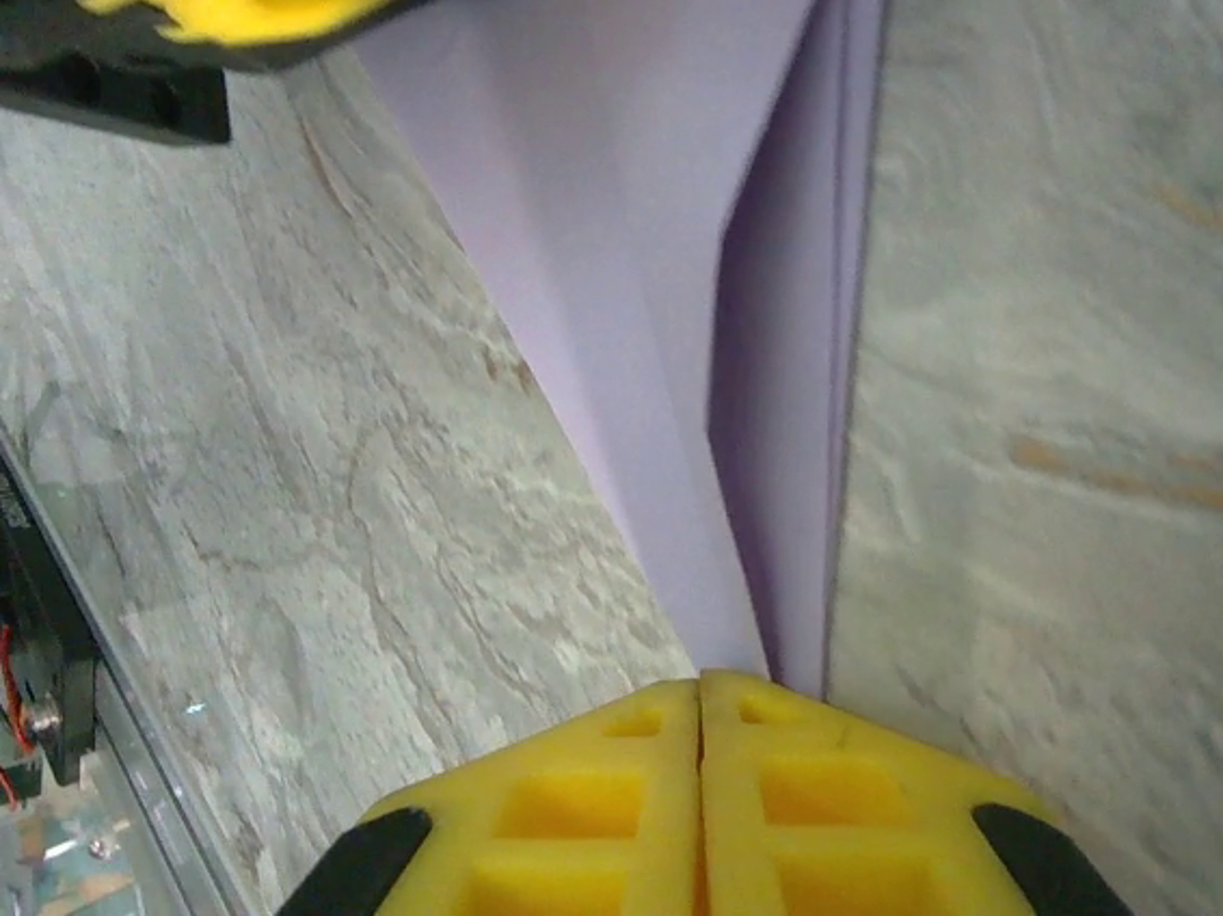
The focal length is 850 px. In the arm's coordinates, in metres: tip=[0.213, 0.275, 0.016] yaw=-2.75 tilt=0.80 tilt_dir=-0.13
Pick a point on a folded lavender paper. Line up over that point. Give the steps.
Folded lavender paper: at (651, 204)
Going straight down, the gripper lands at: (723, 707)
Offset right in the picture ~ -0.007 m
Offset up in the picture ~ 0.057 m
Picture right, in the arm's axes = (cos(yaw), sin(yaw)) = (cos(-2.75), sin(-2.75)) = (-0.924, -0.382)
Picture up, in the arm's axes = (-sin(yaw), cos(yaw)) = (0.382, -0.924)
Move = offset right * picture right + offset up * picture up = -0.007 * (-0.924, -0.382) + 0.057 * (0.382, -0.924) = (0.028, -0.050) m
New position = tip + move = (0.213, 0.275) + (0.028, -0.050) = (0.241, 0.225) m
Length of the move = sqrt(0.028**2 + (-0.050)**2) = 0.057 m
Lined up to begin with (within 0.02 m)? 0.057 >= 0.02, so no
